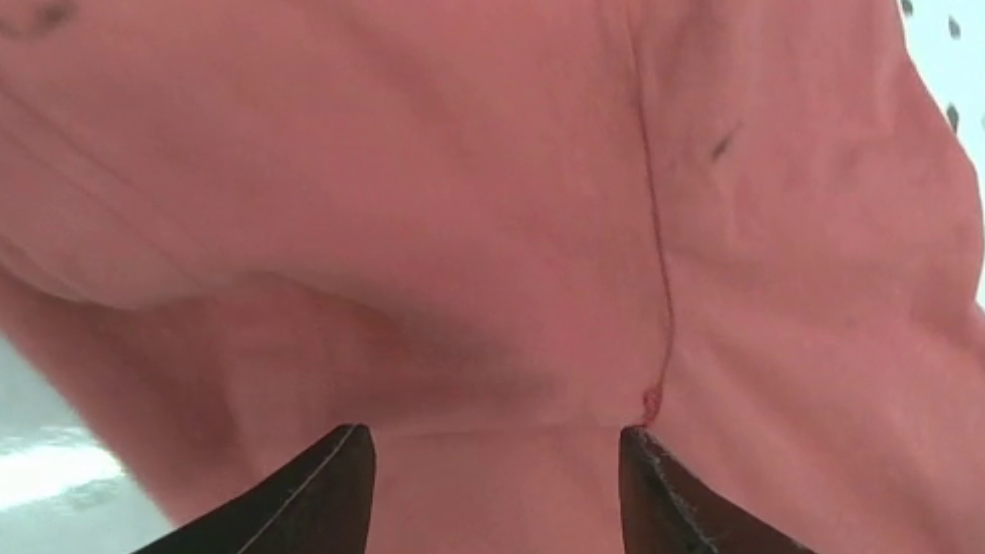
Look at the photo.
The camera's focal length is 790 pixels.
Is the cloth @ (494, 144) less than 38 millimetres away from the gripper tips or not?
No.
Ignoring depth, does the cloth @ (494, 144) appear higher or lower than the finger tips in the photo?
Higher.
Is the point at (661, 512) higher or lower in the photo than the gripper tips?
Lower.
